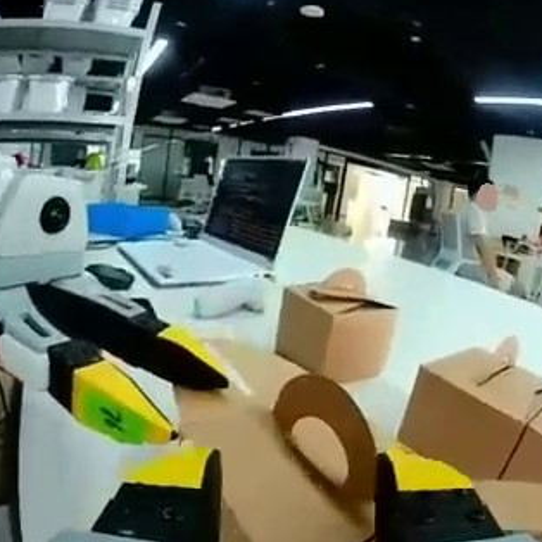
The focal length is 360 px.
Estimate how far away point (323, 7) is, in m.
2.495
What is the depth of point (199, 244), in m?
0.935
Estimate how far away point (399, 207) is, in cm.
536.9
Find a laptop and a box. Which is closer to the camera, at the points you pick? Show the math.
Laptop: pixel (240, 239), depth ≈ 82.8 cm
Box: pixel (335, 332), depth ≈ 34.9 cm
Depths: 34.9 < 82.8
Closer: box
